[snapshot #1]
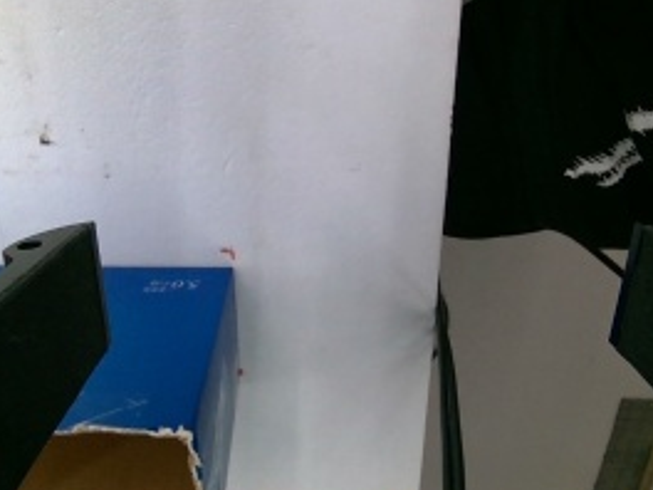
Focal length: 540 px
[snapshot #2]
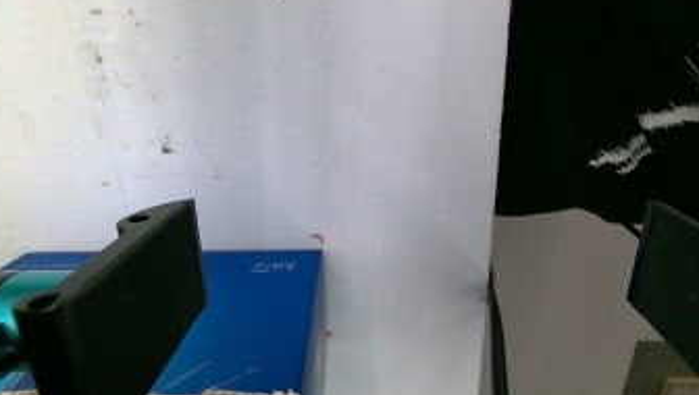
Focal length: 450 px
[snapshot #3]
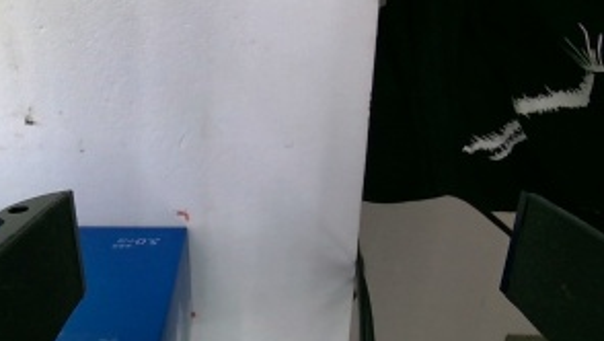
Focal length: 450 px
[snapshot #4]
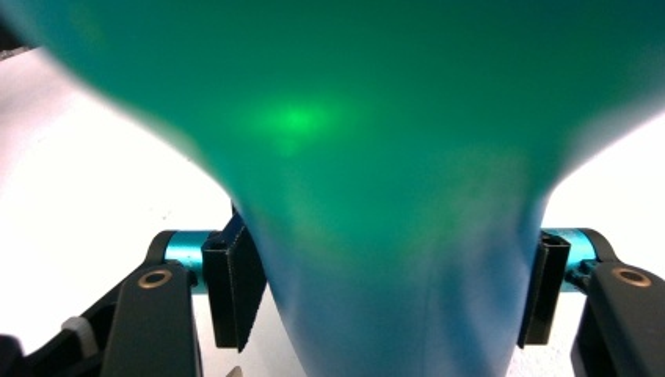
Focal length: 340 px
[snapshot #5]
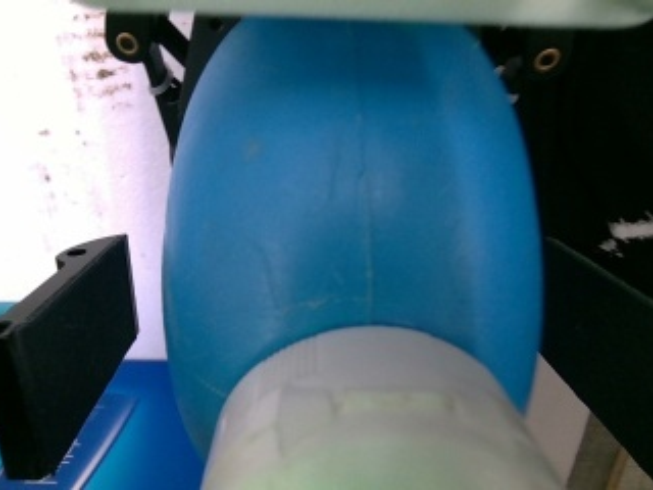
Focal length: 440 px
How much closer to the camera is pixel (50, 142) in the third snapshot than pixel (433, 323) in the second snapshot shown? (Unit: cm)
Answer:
8.5 cm.
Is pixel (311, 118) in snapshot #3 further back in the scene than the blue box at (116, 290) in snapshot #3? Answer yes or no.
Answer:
Yes.
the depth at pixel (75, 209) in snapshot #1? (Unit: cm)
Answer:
34.8 cm.
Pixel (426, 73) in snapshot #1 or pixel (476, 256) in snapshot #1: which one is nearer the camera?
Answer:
Pixel (426, 73) in snapshot #1.
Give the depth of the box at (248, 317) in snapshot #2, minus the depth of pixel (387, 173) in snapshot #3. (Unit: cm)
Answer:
-17.9 cm.
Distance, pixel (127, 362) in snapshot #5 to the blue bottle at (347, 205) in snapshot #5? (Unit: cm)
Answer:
34.7 cm.
